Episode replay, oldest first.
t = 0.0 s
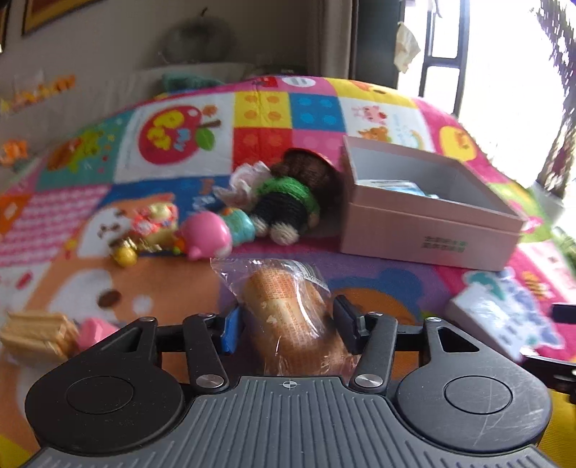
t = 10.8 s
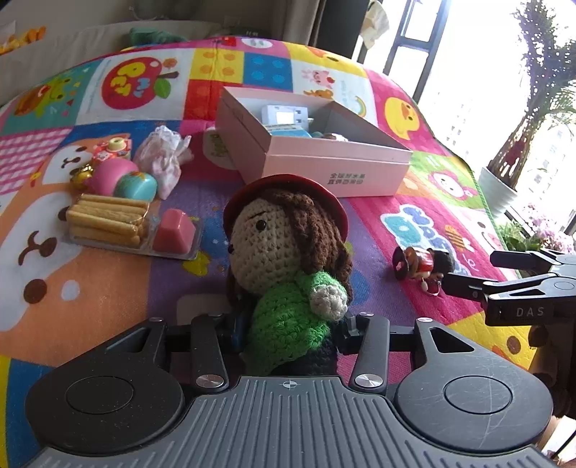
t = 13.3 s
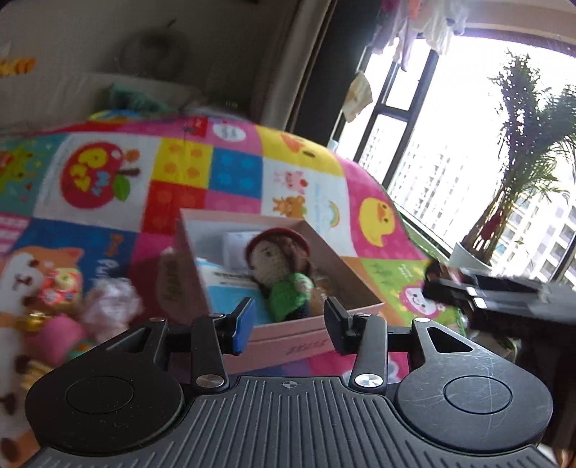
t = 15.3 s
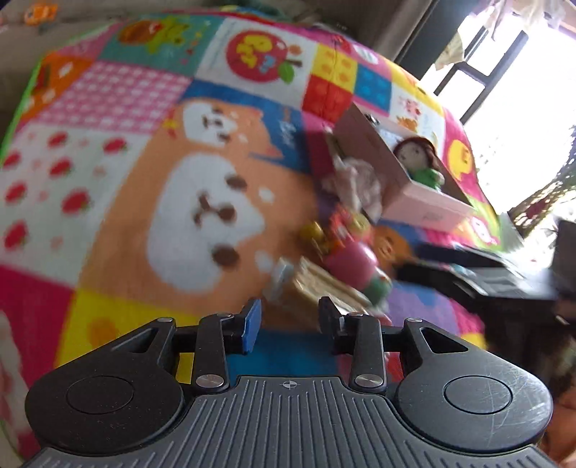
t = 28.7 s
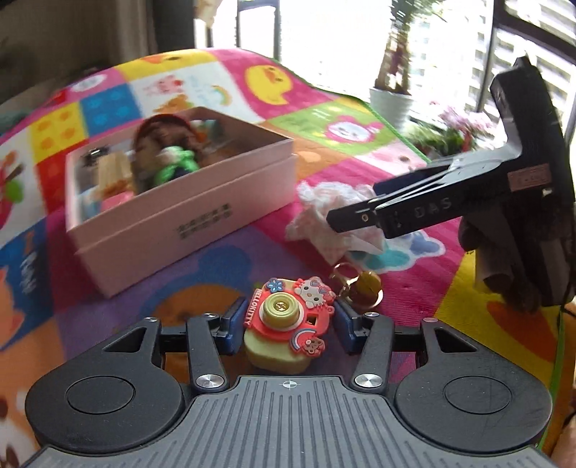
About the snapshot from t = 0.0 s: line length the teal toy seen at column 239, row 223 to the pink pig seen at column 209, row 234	1.2 inches
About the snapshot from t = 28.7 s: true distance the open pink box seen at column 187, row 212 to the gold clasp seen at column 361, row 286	5.3 inches
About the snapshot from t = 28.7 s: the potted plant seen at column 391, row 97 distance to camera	52.7 inches
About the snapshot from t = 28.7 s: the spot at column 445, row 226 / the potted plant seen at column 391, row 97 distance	55.9 inches
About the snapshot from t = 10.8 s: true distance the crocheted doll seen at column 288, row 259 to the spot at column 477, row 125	103.5 inches
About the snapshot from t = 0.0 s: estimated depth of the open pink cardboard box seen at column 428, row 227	8.6 inches
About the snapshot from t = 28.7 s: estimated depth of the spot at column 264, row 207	9.7 inches
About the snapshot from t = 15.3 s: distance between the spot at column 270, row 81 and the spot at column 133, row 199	13.8 inches
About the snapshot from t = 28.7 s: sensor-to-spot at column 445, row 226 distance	10.0 inches
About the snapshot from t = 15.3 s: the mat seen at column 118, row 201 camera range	7.7 inches
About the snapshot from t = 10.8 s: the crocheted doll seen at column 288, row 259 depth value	4.7 inches
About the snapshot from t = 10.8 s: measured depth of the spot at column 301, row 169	9.8 inches
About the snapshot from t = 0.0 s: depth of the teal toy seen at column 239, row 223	9.1 inches
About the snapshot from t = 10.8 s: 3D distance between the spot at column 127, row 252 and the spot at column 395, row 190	12.4 inches
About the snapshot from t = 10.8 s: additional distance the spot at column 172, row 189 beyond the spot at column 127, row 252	2.7 inches
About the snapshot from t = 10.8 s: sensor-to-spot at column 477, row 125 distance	72.3 inches
